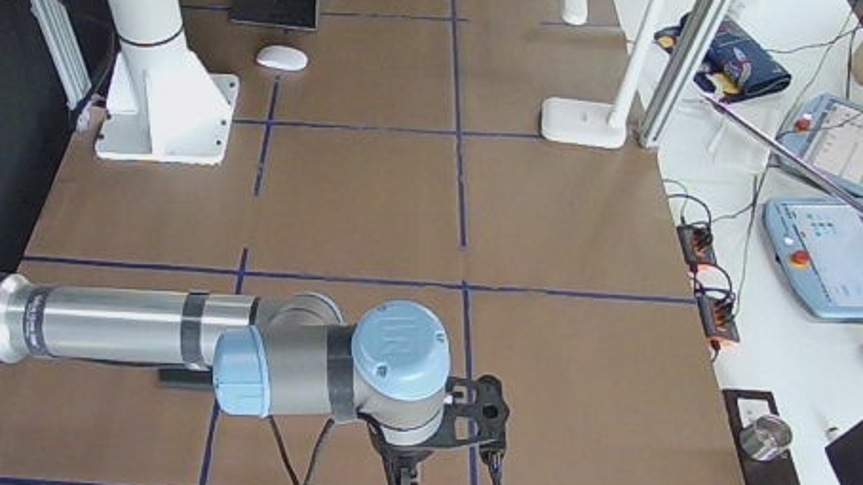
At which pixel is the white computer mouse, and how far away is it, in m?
(280, 58), 1.578 m
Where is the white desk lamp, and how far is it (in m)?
(569, 120), 1.456 m
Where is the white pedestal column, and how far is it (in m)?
(164, 103), 1.378 m
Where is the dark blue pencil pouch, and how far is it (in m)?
(736, 63), 1.720 m
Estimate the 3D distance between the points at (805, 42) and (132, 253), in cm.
177.9
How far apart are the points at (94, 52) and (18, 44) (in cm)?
15.6
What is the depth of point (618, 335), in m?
1.185
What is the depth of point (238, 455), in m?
1.061
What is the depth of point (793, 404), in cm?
122.7
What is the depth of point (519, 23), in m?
1.699
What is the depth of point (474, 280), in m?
1.252
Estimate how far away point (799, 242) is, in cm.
139.8
